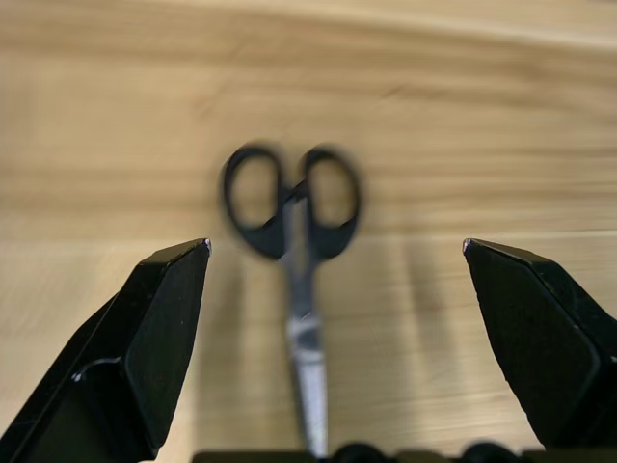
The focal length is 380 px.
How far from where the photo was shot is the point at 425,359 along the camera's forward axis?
6.25 inches

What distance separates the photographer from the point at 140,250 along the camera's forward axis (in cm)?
15.1

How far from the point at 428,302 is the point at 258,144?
0.104 metres

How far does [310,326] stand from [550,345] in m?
0.095

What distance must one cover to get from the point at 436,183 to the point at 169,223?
12.6 centimetres

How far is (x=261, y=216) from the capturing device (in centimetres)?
16.7

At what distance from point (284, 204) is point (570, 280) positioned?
0.381 feet

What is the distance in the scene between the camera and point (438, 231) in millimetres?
179

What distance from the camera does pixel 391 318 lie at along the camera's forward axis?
16.1cm

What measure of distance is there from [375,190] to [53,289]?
13.9 cm

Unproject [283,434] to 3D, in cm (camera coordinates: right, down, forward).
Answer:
(-0.9, 7.4, 13.8)

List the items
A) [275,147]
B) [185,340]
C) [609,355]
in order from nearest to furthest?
1. [609,355]
2. [185,340]
3. [275,147]

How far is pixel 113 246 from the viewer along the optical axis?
14.9 cm

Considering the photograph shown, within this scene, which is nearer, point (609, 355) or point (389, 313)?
point (609, 355)

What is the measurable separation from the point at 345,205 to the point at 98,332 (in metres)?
0.128

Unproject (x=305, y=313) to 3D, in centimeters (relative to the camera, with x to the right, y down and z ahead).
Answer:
(-0.1, 3.3, 15.4)

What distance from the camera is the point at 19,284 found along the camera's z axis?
138 millimetres

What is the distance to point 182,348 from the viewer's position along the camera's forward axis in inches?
3.32

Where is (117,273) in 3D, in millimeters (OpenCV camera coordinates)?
(-74, 16, 147)

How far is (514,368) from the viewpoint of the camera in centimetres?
8.2

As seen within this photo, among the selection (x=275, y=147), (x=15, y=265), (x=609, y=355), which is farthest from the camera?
(x=275, y=147)
